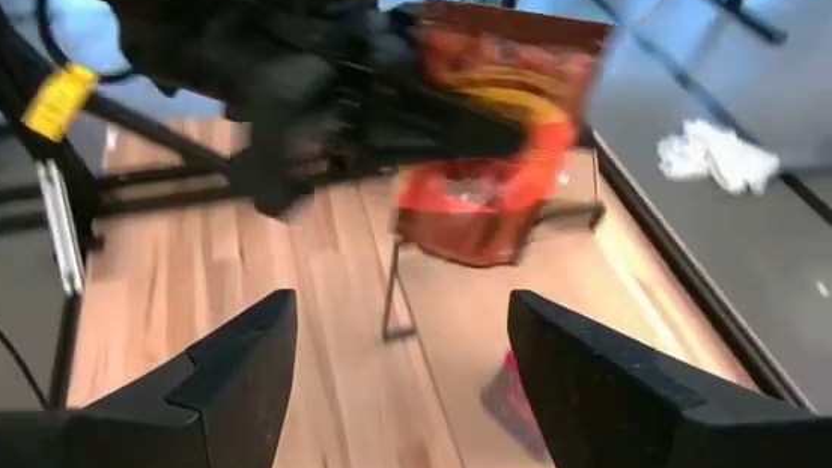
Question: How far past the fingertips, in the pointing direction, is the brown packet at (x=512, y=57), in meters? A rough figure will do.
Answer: Roughly 0.13 meters ahead of the tips.

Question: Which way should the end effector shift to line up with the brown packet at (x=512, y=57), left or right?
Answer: Hmm, right.

